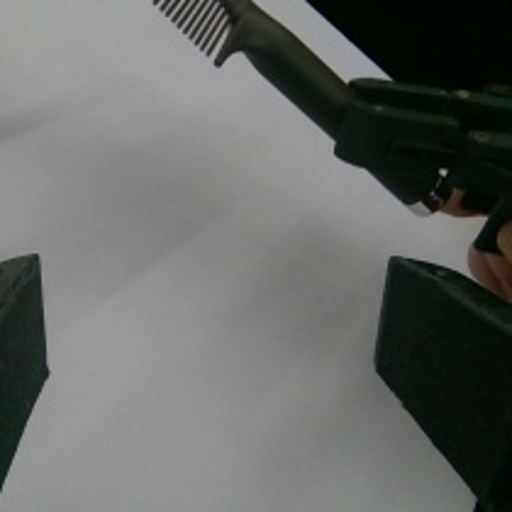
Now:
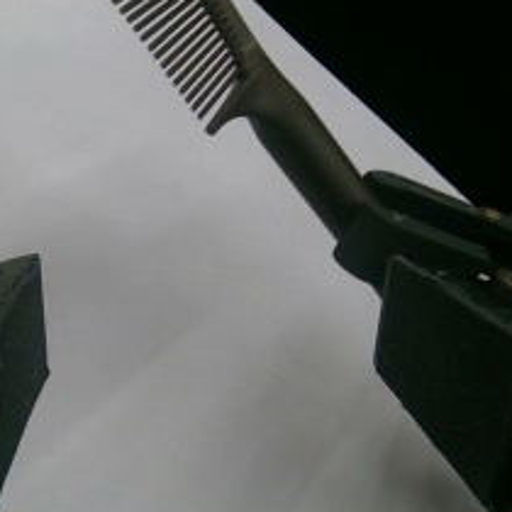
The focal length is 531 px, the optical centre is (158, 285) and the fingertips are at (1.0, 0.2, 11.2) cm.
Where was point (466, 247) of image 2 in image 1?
[440, 120]
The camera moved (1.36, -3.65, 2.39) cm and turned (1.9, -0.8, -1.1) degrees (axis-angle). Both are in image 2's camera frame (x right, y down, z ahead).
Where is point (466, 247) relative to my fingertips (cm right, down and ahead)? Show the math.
Same point in image 1: (440, 120)
Lens distortion: small
With the camera's turn undone = (440, 120) rotated by (-1.9, 0.8, 1.1) degrees = (450, 143)
Shift in y = 143 - 247 = -104 px
Pixels from centre = 143 - 285 = -142 px
Depth = (focal length * move down - pixels from centre * move ahead) / shift = (531 * (-3.65) - (-142) * 2.39) / (-104) = (-1938.15 - (-339.38)) / (-104) = -1598.77 / (-104) = 15.4 cm
Right of the camera = (x - centre x) * depth / focal length = (466 - 158) * 15.4 / 531 = 8.9 cm
Down from the camera = (y - centre y) * depth / focal length = (247 - 285) * 15.4 / 531 = -1.1 cm
Offset = (right, down, depth) - fingertips = (8.9, -1.1, 15.4) - (1.0, 0.2, 11.2) = (7.9, -1.3, 4.2) cm
Would closing now pinch that exact spot? no
